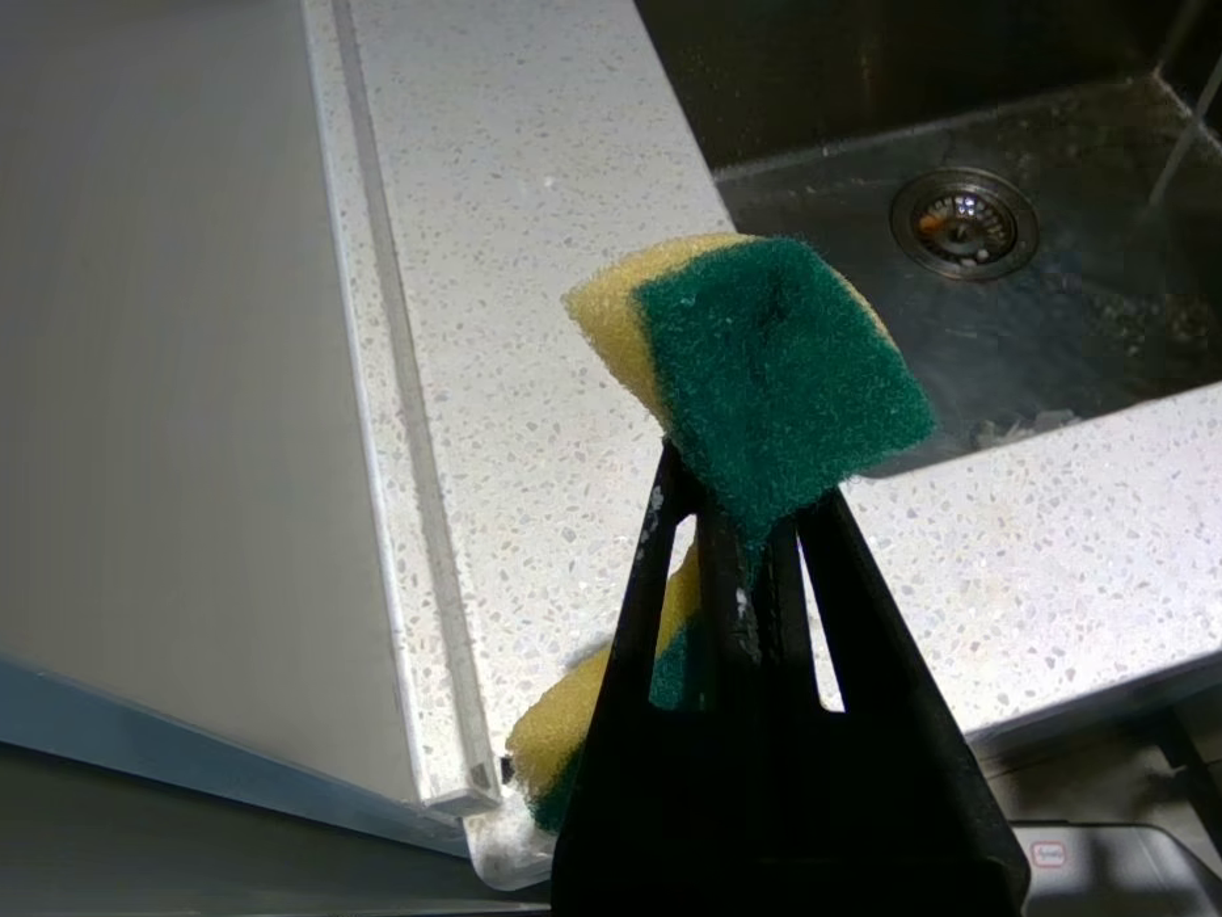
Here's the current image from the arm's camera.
From where the picture was taken, the drain strainer is about 0.67 meters away.
The physical width of the drain strainer comes out to 0.11 meters.
